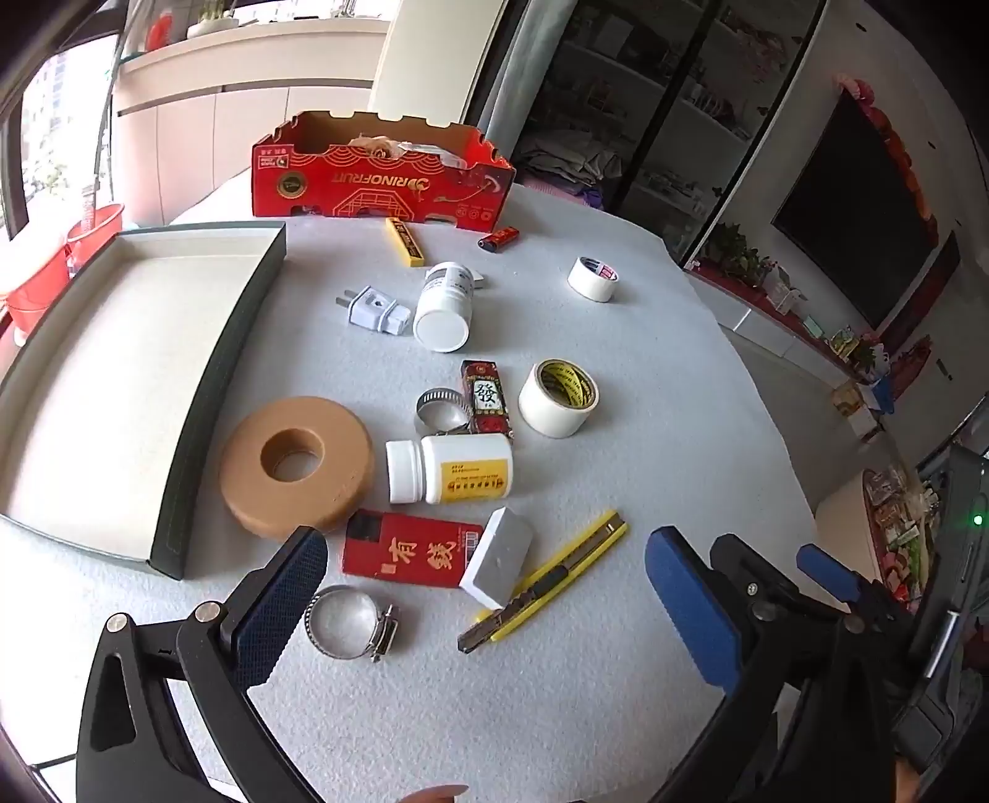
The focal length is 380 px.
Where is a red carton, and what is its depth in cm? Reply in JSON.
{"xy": [303, 168], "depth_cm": 34.8}
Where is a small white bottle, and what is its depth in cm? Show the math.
Location: (437, 469)
Edge pixels: (388, 473), (512, 463)
Apparent size = sqrt((512 - 388)**2 + (473 - 463)**2) = 124 px
Physical size ~ 7.0 cm
Distance from the camera = focal length * physical size / apparent size = 380 * 7.0 / 124 = 21.5 cm
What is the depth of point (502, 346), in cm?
32.8
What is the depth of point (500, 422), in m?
0.259
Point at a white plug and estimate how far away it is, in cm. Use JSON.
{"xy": [372, 311], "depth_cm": 30.0}
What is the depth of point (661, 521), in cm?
24.5
